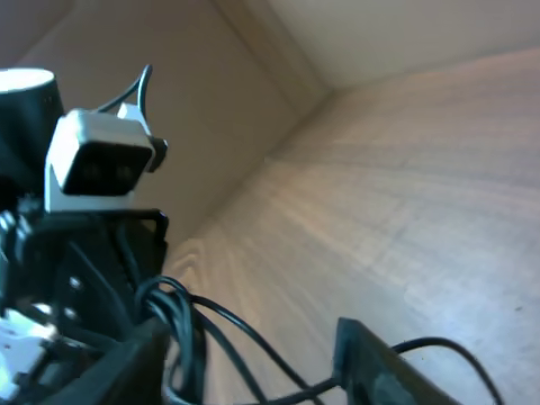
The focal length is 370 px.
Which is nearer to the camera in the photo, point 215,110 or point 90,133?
point 90,133

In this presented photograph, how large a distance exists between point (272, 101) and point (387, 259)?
700 millimetres

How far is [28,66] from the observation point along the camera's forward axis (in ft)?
2.77

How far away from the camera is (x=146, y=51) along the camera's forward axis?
0.89 meters

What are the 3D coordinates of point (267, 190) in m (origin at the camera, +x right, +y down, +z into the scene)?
(-0.007, -0.026, 0.815)

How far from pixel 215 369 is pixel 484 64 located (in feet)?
1.90

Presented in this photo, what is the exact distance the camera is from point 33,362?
1.380ft

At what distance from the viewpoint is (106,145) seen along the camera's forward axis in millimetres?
182

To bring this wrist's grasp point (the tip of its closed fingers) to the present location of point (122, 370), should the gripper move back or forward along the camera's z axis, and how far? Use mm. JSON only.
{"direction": "back", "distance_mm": 31}

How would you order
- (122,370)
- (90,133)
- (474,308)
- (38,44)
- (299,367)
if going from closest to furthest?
(122,370)
(90,133)
(474,308)
(299,367)
(38,44)

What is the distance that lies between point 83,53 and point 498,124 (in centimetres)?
88.1

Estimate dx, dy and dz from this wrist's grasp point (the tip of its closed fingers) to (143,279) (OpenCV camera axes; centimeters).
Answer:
(-6.4, 0.7, 9.9)

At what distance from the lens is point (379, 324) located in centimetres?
34.1

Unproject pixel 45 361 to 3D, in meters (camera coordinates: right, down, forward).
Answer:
(-0.274, 0.194, 0.431)

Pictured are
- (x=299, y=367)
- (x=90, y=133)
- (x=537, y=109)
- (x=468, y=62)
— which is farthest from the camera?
(x=468, y=62)

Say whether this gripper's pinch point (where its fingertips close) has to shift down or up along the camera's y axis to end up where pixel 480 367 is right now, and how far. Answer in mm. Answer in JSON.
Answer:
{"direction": "down", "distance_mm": 79}

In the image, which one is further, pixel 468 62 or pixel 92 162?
pixel 468 62

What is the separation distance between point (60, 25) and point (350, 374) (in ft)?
3.37

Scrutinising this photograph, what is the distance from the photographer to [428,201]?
0.42 metres

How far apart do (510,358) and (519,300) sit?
4.5 cm

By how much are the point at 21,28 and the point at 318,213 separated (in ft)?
2.71

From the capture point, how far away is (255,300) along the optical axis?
1.708 feet

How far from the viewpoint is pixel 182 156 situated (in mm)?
958

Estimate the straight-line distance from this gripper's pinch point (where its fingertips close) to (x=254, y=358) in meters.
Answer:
0.36

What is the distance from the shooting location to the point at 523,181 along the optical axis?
1.130 feet

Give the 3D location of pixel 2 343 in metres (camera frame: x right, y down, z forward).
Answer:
(-0.313, 0.165, 0.411)

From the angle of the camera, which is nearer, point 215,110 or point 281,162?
point 281,162
